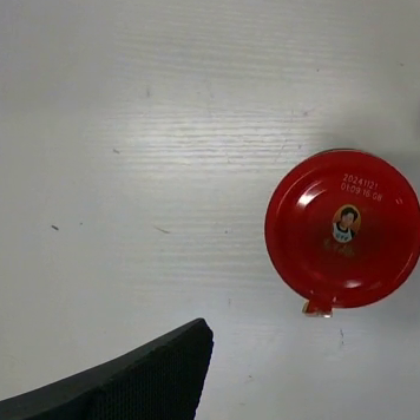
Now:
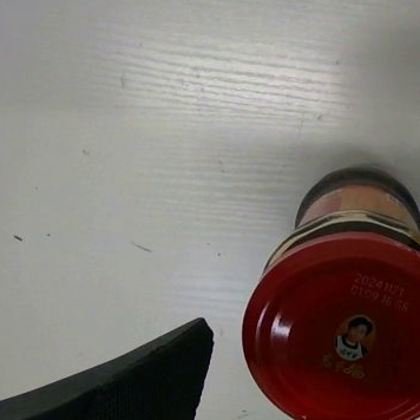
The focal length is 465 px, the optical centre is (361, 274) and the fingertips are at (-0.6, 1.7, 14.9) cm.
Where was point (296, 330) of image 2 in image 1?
[304, 219]
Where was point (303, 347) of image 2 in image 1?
[309, 235]
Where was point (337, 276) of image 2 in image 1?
[331, 177]
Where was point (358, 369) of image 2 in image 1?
[349, 249]
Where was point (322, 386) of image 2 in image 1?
[324, 265]
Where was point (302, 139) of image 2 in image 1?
[292, 132]
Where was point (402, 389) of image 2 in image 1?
[381, 266]
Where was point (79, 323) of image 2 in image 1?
[105, 303]
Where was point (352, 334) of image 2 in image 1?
[343, 221]
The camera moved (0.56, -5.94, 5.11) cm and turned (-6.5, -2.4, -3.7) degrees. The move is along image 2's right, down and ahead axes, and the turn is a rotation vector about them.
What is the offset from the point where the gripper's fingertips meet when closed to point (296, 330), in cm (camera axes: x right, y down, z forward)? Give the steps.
Match in image 1: (304, 219)
Lens distortion: small
Corrected for the turn = (304, 219) rotated by (6.5, 2.4, 3.7) degrees = (328, 162)
Parallax in y = 162 - 330 = -168 px
Pixels from centre = 162 - 274 = -112 px
Depth = (focal length · move down - pixels from centre · move ahead) / parallax = (465 · (-5.94) - (-112) · 5.11) / (-168) = (-2762.1 - (-572.32)) / (-168) = -2189.78 / (-168) = 13.0 cm
Right of the camera = (x - centre x) · depth / focal length = (296 - 361) · 13.0 / 465 = -1.8 cm
Down from the camera = (y - centre y) · depth / focal length = (330 - 274) · 13.0 / 465 = 1.6 cm
Offset = (right, down, depth) - fingertips = (-1.8, 1.6, 13.0) - (-0.6, 1.7, 14.9) = (-1.2, -0.1, -1.9) cm
Between the fingers? maybe
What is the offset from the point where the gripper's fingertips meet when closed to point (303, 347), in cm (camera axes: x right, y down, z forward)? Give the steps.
Match in image 1: (309, 235)
Lens distortion: small
Corrected for the turn = (309, 235) rotated by (6.5, 2.4, 3.7) degrees = (332, 179)
Parallax in y = 179 - 347 = -168 px
Pixels from centre = 179 - 274 = -95 px
Depth = (focal length · move down - pixels from centre · move ahead) / parallax = (465 · (-5.94) - (-95) · 5.11) / (-168) = (-2762.1 - (-485.45)) / (-168) = -2276.65 / (-168) = 13.6 cm
Right of the camera = (x - centre x) · depth / focal length = (303 - 361) · 13.6 / 465 = -1.7 cm
Down from the camera = (y - centre y) · depth / focal length = (347 - 274) · 13.6 / 465 = 2.1 cm
Offset = (right, down, depth) - fingertips = (-1.7, 2.1, 13.6) - (-0.6, 1.7, 14.9) = (-1.1, 0.4, -1.3) cm
Between the fingers? yes
